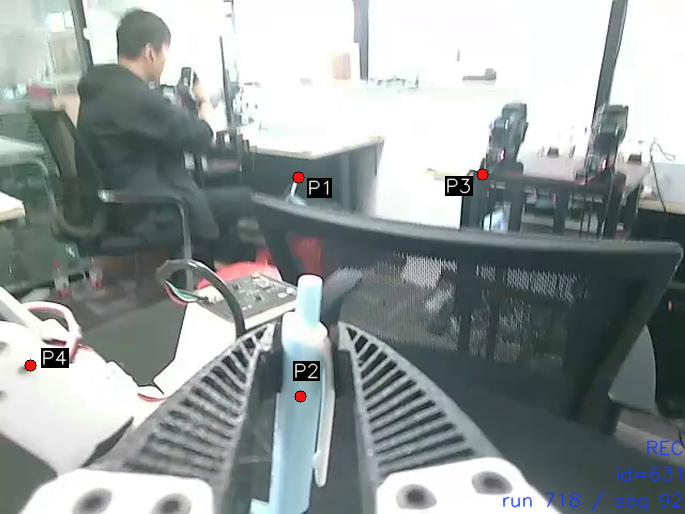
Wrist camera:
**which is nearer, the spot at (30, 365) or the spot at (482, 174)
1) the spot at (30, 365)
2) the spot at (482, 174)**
1)

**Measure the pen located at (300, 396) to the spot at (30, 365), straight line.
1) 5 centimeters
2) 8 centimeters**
2)

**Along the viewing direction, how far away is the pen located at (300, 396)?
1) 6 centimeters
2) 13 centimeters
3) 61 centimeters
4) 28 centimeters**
2)

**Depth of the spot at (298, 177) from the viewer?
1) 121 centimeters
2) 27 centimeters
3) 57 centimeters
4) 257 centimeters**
4)

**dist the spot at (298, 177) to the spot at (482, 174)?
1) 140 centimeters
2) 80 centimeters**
1)

